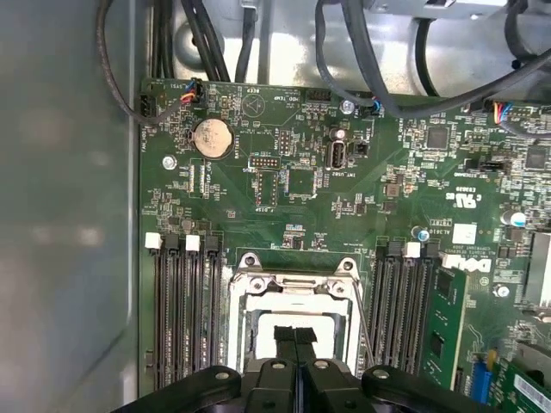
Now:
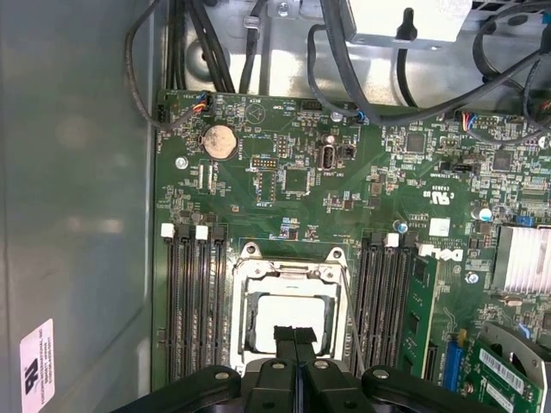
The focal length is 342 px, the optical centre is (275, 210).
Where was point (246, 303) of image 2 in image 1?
[245, 322]
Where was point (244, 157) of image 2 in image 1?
[240, 155]
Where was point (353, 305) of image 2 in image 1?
[366, 323]
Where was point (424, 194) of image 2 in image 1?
[447, 196]
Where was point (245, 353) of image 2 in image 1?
hidden
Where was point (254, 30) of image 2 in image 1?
[251, 10]
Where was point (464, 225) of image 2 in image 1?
[492, 232]
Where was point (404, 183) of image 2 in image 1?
[424, 184]
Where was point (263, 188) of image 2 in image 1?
[263, 191]
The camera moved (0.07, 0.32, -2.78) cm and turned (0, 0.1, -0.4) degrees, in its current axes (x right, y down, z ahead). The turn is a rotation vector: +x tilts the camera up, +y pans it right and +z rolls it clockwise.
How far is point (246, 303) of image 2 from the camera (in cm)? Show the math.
Match in image 1: (245, 322)
Lens distortion: small
With the camera's turn undone = (245, 322) rotated by (0, -0.1, 0.4) degrees = (244, 322)
Parallax in y = 322 - 303 = 19 px
Pixels from centre = 322 - 210 = 112 px
Depth = (focal length * move down - pixels from centre * move ahead) / parallax = (342 * 0.32 - 112 * (-2.78)) / 19 = (109.44 - (-311.36)) / 19 = 420.8 / 19 = 22.1 cm
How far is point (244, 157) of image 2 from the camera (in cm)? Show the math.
Match in image 1: (240, 155)
Lens distortion: small
With the camera's turn undone = (240, 155) rotated by (0, -0.1, 0.4) degrees = (240, 155)
Parallax in x = 240 - 244 = -4 px, too small to triangulate
Depth ~ 21.6 cm
